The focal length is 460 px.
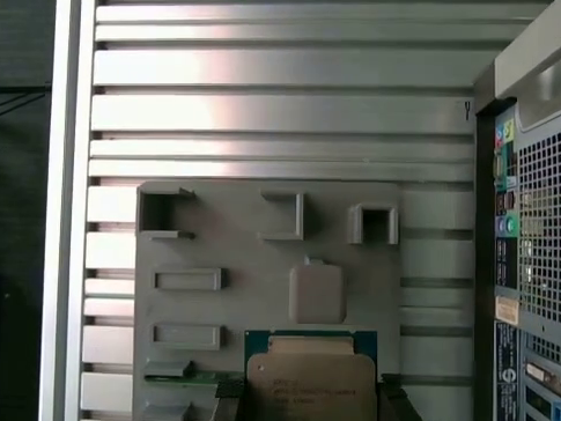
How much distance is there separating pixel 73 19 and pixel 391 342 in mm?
391

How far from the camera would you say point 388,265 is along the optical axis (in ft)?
1.218

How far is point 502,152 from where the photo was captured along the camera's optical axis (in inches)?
13.61

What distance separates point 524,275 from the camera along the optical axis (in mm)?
305

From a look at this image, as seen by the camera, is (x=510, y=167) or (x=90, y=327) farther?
(x=90, y=327)

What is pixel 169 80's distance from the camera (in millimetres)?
399

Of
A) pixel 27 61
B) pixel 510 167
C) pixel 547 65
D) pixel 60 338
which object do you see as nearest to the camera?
pixel 547 65

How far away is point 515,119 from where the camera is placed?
0.326 m

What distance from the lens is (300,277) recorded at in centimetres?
23.6

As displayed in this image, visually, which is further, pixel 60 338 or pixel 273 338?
pixel 60 338

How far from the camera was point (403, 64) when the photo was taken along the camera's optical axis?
38.7 cm

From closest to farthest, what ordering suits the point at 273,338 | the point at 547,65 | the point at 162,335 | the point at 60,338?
1. the point at 273,338
2. the point at 547,65
3. the point at 162,335
4. the point at 60,338

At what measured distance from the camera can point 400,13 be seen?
390mm

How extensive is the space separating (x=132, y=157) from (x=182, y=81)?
0.259 ft

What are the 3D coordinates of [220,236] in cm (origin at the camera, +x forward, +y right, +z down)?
(38.1, -5.0, 2.2)

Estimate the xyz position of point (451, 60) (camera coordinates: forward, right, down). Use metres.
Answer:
(0.385, 0.144, -0.126)

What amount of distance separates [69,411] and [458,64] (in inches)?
17.36

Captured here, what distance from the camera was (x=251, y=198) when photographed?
381mm

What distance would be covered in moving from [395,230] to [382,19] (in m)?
0.187

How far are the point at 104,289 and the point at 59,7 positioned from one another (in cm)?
25.4

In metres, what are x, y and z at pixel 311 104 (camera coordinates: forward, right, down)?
(0.390, 0.027, -0.089)

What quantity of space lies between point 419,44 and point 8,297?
4.265 ft
